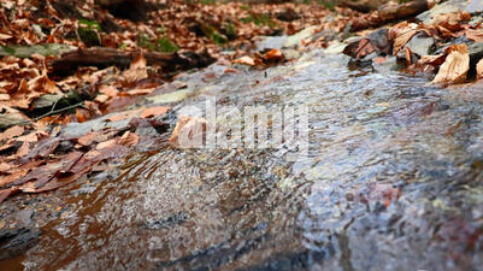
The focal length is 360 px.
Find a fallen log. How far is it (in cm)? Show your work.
Position in the image: (127, 59)
Opposite edges: (51, 62), (213, 59)
Span in the image = √((213 − 51)² + (62 − 59)²) = 162 px
Actual span ≈ 65.7 cm
Distance = focal length × actual span / span in the image = 360 × 65.7 / 162 = 146.0 cm
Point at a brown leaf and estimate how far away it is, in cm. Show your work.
Position in the image: (454, 66)
Opposite edges: (443, 84), (465, 45)
Span in the image = √((465 − 443)² + (84 − 45)²) = 45 px
Actual span ≈ 9.1 cm
Distance = focal length × actual span / span in the image = 360 × 9.1 / 45 = 72.8 cm
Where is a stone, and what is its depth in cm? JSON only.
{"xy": [446, 7], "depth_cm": 123.3}
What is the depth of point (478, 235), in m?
0.36
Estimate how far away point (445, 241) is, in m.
0.37
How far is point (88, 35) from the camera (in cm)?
170.7
